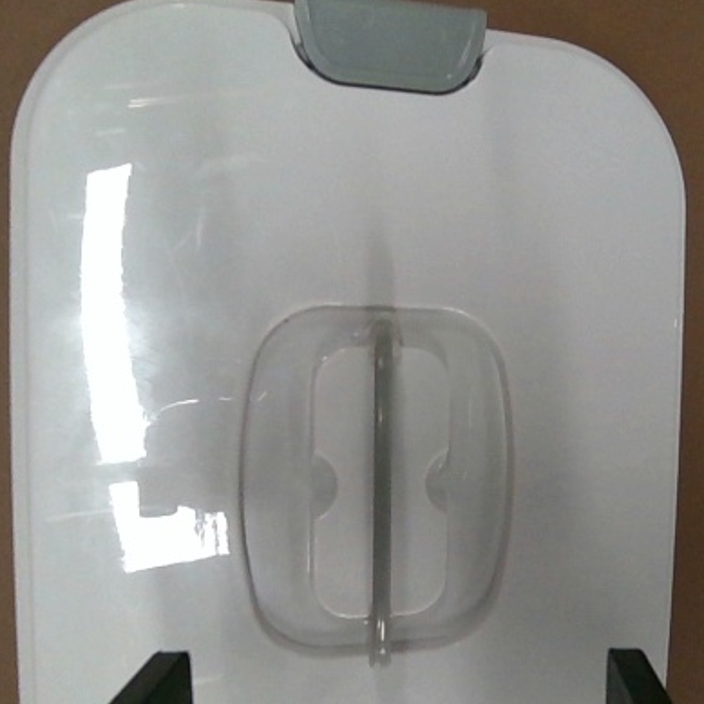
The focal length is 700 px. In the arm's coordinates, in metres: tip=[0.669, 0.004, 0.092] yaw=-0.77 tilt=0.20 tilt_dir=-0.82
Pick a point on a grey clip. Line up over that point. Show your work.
Grey clip: at (370, 40)
Spot straight below the gripper: (368, 554)
Offset right in the picture ≈ 0.006 m
Offset up in the picture ≈ 0.175 m
Picture right, in the arm's axes = (cos(yaw), sin(yaw)) = (cos(-0.77), sin(-0.77)) = (0.718, -0.696)
Picture up, in the arm's axes = (-sin(yaw), cos(yaw)) = (0.696, 0.718)
Move = offset right × picture right + offset up × picture up = 0.006 × (0.718, -0.696) + 0.175 × (0.696, 0.718) = (0.126, 0.121) m
New position = tip + move = (0.669, 0.004) + (0.126, 0.121) = (0.795, 0.125) m
Distance to move = √(0.126² + 0.121²) = 0.175 m
Already lined up (within 0.02 m)? 0.175 ≥ 0.02, so no
